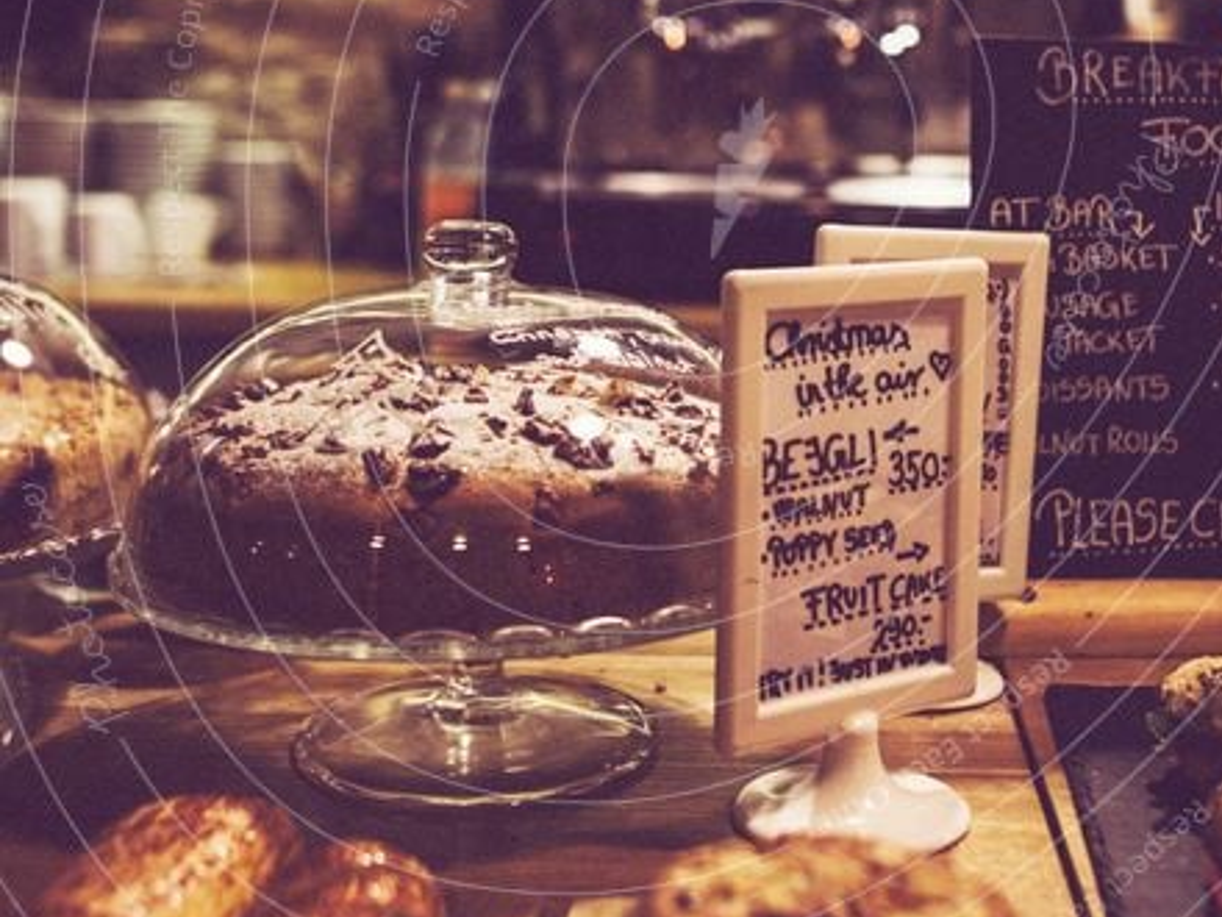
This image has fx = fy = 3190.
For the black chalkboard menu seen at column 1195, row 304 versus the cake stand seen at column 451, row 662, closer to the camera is the cake stand.
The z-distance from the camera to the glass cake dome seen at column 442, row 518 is 159 cm.
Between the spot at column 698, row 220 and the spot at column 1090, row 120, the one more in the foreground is the spot at column 1090, row 120.
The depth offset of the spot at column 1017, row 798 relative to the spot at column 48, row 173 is -206 cm.
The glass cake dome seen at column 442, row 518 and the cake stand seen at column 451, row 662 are 8 cm apart.
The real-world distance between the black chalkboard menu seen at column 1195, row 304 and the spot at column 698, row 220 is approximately 163 cm.
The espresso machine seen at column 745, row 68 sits 355 cm from the camera.
